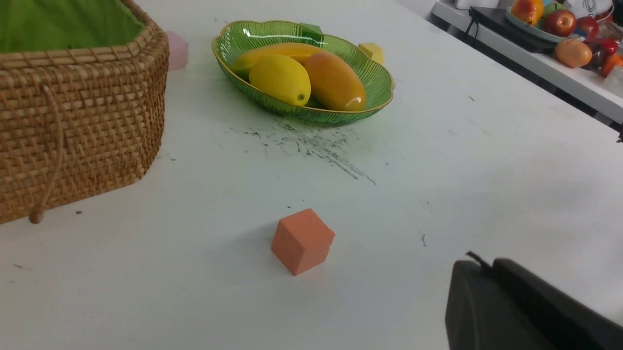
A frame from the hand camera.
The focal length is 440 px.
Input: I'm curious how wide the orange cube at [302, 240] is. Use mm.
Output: Roughly 48 mm
